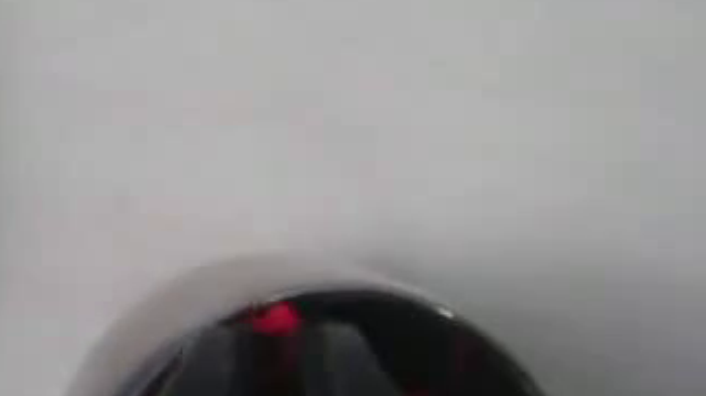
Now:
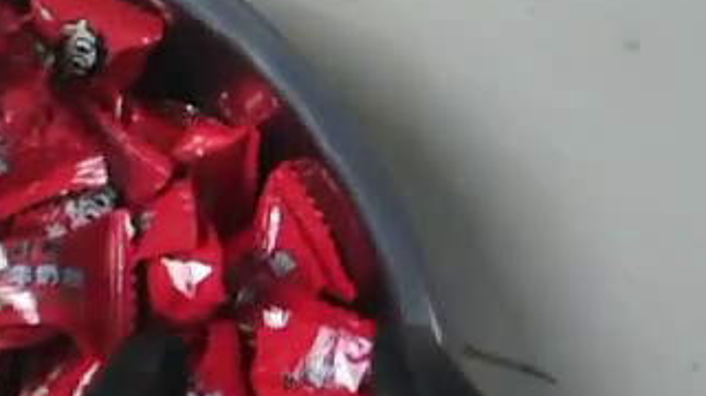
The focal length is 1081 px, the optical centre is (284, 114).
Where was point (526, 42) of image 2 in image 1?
out of view
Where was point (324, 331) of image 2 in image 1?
out of view
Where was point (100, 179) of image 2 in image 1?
out of view
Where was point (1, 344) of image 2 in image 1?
out of view
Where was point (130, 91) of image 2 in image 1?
out of view
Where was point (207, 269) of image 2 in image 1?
out of view
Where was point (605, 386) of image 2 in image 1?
out of view
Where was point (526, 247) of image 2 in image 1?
out of view
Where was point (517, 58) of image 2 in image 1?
out of view
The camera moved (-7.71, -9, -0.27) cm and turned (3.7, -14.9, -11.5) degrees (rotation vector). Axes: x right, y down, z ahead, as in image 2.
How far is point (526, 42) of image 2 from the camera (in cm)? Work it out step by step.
Same point in image 1: out of view, so can't triangulate
Depth ≈ 24.1 cm
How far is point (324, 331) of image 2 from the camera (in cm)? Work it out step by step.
Same point in image 1: out of view, so can't triangulate
Depth ≈ 20.4 cm
